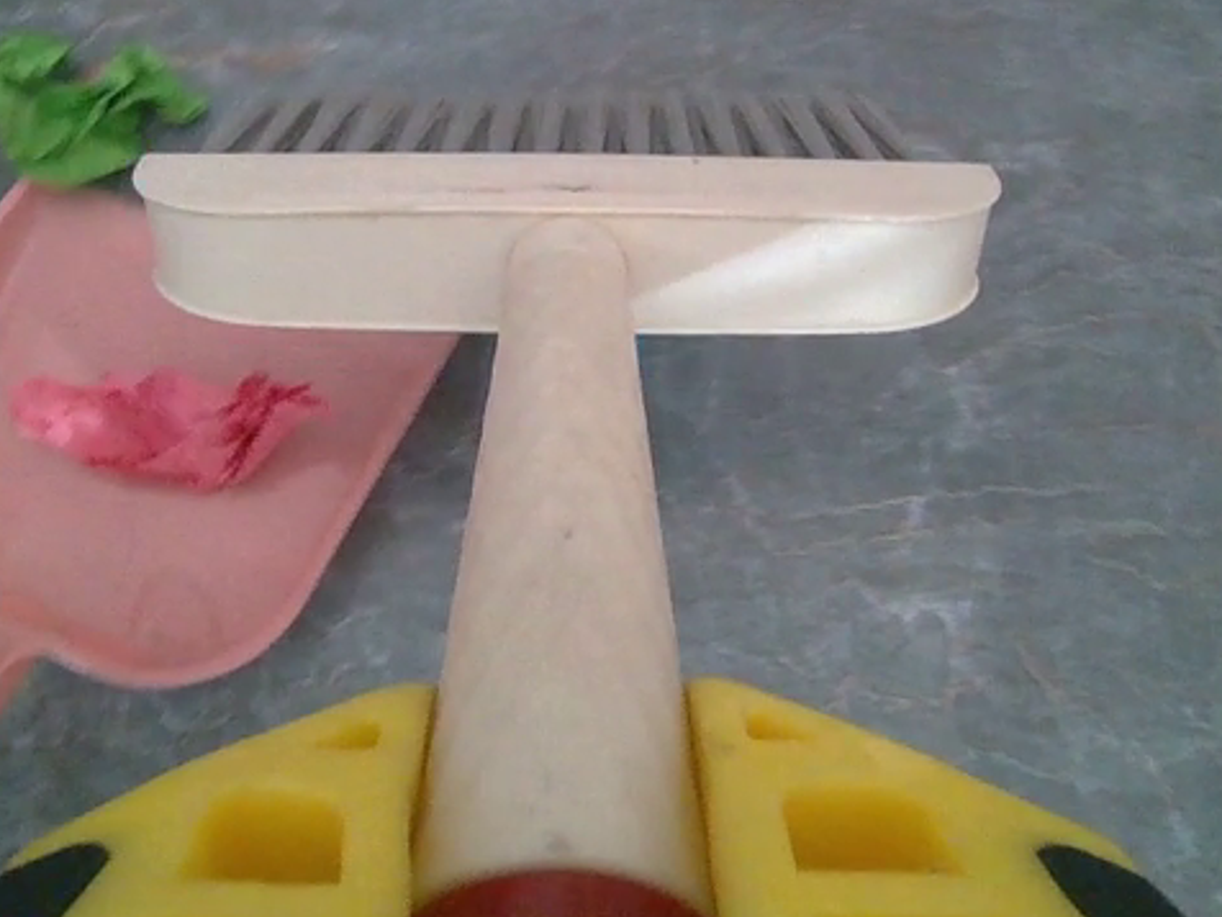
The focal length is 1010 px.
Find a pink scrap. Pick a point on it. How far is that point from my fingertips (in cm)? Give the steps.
Where the fingertips would meet: at (571, 734), depth ≈ 9.3 cm
Pink scrap: at (160, 422), depth ≈ 27.9 cm
Ahead = object depth - fingertip depth = 27.9 - 9.3 = 18.6 cm
Right of the fingertips ≈ -11.4 cm
Down from the fingertips ≈ -1.7 cm
Straight-line distance = √(ahead² + right² + down²) = √(18.6² + (-11.4)² + (-1.7)²) = 21.9 cm
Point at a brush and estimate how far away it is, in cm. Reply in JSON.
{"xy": [571, 250], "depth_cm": 15.8}
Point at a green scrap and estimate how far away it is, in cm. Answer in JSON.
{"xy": [65, 104], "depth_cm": 30.2}
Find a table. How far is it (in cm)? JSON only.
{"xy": [1071, 522], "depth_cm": 30.3}
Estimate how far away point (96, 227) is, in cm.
31.2
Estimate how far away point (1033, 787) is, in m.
0.281
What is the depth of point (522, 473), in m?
0.108
